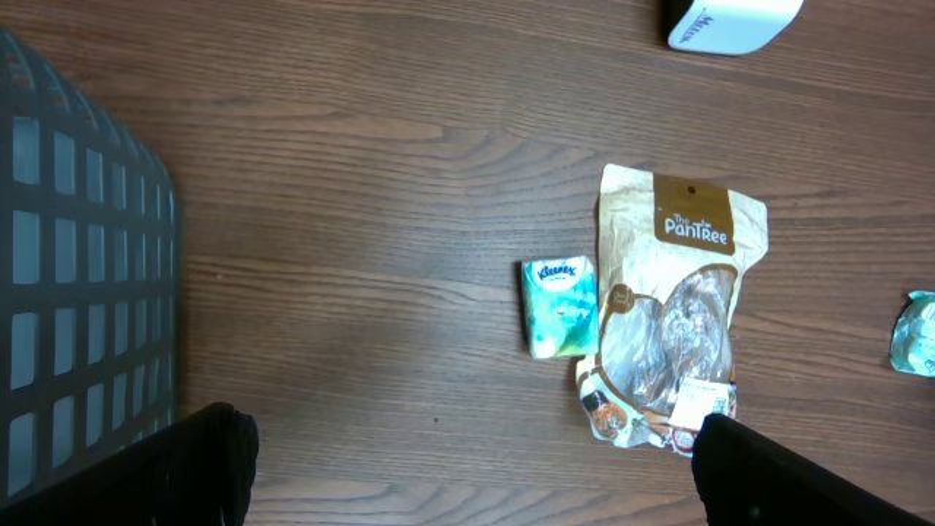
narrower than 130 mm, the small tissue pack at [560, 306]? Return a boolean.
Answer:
True
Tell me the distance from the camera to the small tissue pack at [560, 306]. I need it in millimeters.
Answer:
361 mm.
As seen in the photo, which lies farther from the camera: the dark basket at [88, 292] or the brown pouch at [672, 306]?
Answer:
The brown pouch.
